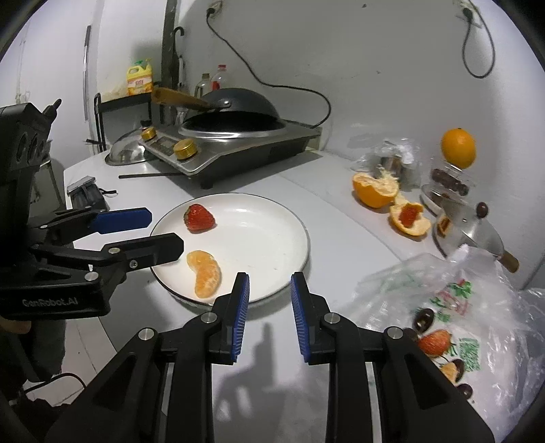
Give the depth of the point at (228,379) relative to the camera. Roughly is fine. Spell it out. Fourteen centimetres.
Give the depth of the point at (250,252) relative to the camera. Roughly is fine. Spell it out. Twenty-five centimetres.
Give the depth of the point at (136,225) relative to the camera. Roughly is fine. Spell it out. Sixteen centimetres.
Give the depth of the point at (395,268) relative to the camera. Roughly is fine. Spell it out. Seventeen centimetres.
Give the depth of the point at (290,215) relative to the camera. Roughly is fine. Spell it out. Twenty-seven centimetres.
